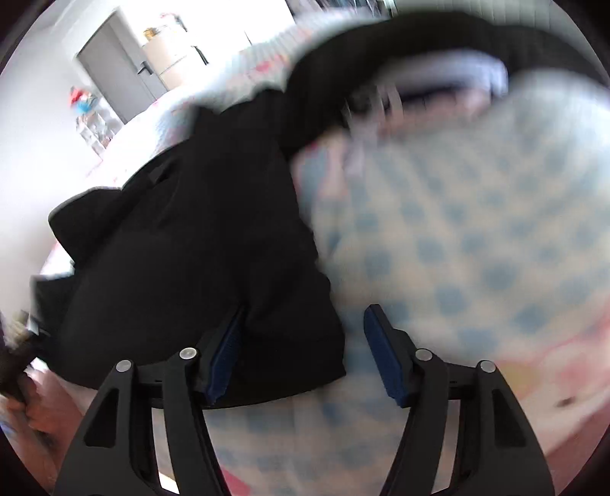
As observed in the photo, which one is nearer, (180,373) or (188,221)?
(180,373)

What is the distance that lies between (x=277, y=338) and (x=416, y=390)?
2.99 inches

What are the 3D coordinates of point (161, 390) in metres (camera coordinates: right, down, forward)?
(-0.050, 0.048, 0.061)

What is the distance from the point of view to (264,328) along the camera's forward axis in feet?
0.384

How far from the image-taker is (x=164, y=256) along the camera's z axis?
0.131m

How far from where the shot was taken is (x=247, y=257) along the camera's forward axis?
136 mm

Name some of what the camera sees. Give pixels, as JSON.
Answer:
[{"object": "checked bedspread", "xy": [477, 237]}]

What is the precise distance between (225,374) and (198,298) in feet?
0.193

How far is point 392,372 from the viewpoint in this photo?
0.073 m

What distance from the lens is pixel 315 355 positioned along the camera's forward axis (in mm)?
118

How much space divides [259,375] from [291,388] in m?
0.019

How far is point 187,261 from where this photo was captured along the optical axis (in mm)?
132

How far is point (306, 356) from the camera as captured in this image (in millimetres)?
116

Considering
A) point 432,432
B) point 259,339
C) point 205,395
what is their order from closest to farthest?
point 432,432, point 205,395, point 259,339

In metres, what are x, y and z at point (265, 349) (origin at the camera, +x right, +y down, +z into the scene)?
(-0.020, 0.051, 0.114)

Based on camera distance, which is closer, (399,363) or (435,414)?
(435,414)

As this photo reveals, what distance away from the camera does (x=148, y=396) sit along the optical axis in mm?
60

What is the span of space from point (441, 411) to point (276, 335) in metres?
0.089
